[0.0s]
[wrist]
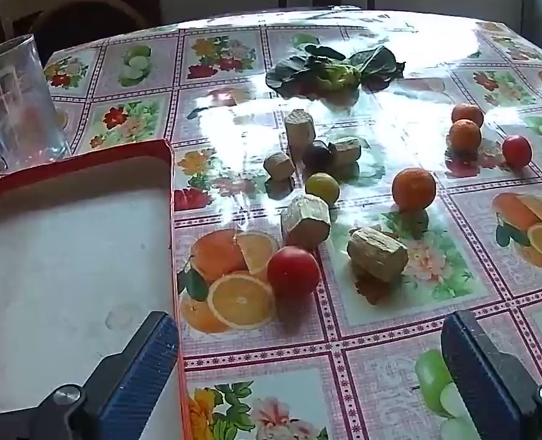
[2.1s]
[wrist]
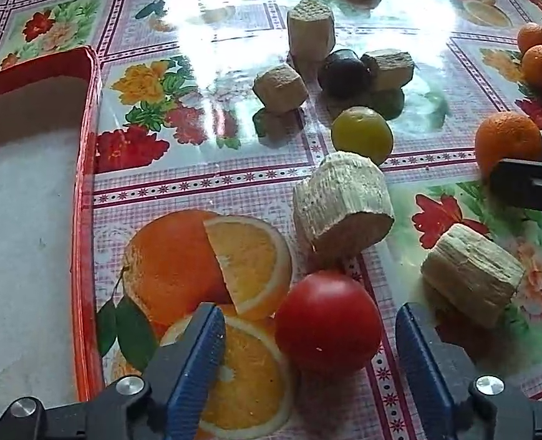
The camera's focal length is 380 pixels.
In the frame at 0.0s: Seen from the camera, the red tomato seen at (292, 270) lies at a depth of 23.1 cm.
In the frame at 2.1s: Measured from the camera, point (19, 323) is 12.6 cm away.
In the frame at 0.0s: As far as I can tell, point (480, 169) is 32.9 cm from the camera.
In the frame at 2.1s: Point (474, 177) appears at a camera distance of 16.5 cm.
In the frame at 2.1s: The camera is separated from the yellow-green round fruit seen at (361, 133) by 15.4 cm.
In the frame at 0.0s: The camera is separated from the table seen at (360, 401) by 18.8 cm.
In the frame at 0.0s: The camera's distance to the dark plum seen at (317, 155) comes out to 32.9 cm.
